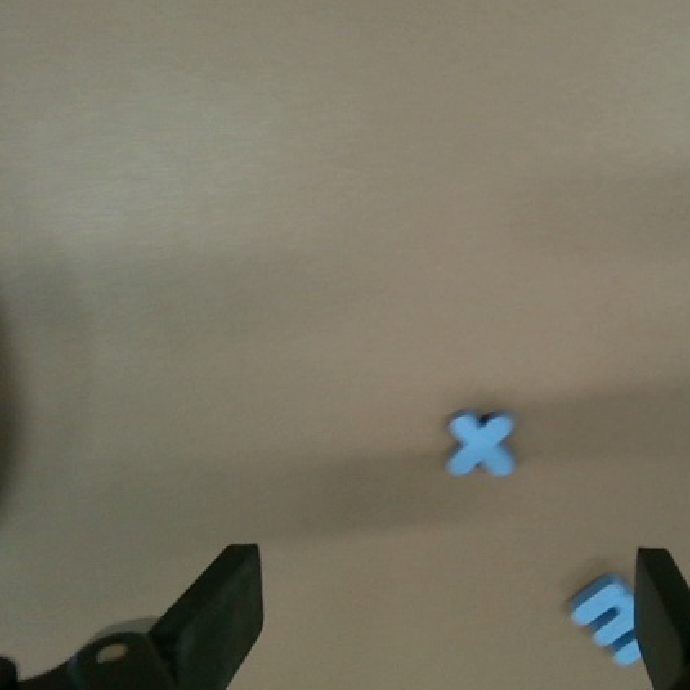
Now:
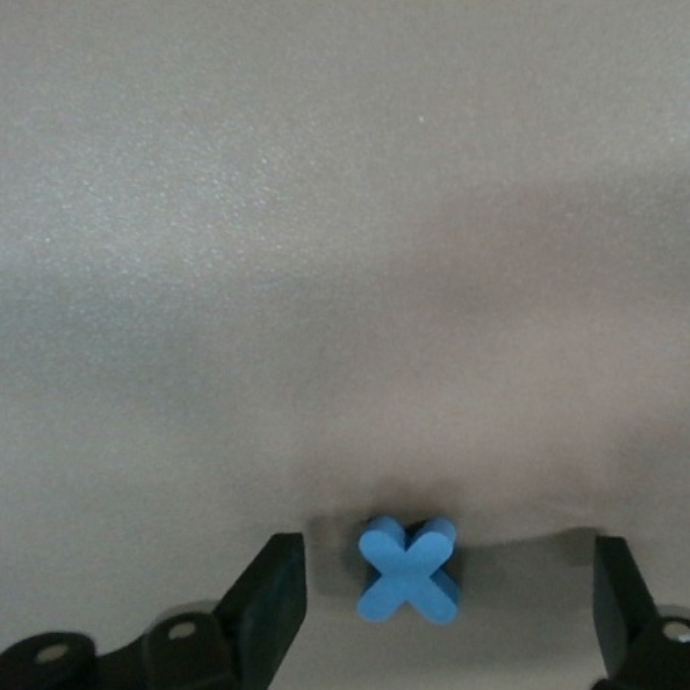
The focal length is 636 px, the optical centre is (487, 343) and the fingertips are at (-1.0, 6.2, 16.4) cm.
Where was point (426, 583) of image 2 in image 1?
[492, 450]
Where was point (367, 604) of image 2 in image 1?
[453, 464]
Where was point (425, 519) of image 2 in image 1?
[491, 412]
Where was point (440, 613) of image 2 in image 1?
[501, 470]
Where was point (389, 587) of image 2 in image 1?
[468, 453]
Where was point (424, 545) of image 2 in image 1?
[491, 427]
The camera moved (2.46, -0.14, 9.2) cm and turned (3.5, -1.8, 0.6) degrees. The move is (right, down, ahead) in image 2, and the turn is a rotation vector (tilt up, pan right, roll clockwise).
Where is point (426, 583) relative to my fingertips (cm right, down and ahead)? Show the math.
In image 1: (492, 450)
Lens distortion: small
Corrected for the turn = (492, 450) rotated by (-3.5, 1.8, -0.6) degrees = (514, 490)
Parallax in y = 490 − 583 = -93 px
Pixels from centre = 490 − 343 = 147 px
Depth = (focal length × move down − pixels from centre × move ahead) ÷ parallax = (636 × (-0.14) − 147 × 9.2) ÷ (-93) = (-89.04 − 1352.4) ÷ (-93) = -1441.44 ÷ (-93) = 15.5 cm
Right of the camera = (x − centre x) × depth ÷ focal length = (426 − 487) × 15.5 ÷ 636 = -1.5 cm
Down from the camera = (y − centre y) × depth ÷ focal length = (583 − 343) × 15.5 ÷ 636 = 5.8 cm
From the fingertips = (right, down, depth) − fingertips = (-1.5, 5.8, 15.5) − (-1.0, 6.2, 16.4) = (-0.5, -0.4, -0.9) cm
Would closing now pinch that exact spot? yes
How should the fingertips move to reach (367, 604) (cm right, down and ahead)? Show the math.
In image 1: (453, 464)
Lens distortion: small
Corrected for the turn = (453, 464) rotated by (-3.5, 1.8, -0.6) degrees = (474, 505)
Parallax in x = 474 − 367 = 107 px
Pixels from centre = 474 − 487 = -13 px
Depth = (focal length × move right − pixels from centre × move ahead) ÷ parallax = (636 × 2.46 − (-13) × 9.2) ÷ 107 = (1564.56 − (-119.6)) ÷ 107 = 1684.16 ÷ 107 = 15.7 cm
Right of the camera = (x − centre x) × depth ÷ focal length = (367 − 487) × 15.7 ÷ 636 = -3.0 cm
Down from the camera = (y − centre y) × depth ÷ focal length = (604 − 343) × 15.7 ÷ 636 = 6.4 cm
From the fingertips = (right, down, depth) − fingertips = (-3.0, 6.4, 15.7) − (-1.0, 6.2, 16.4) = (-2.0, 0.2, -0.7) cm
Would closing now pinch that exact spot? yes
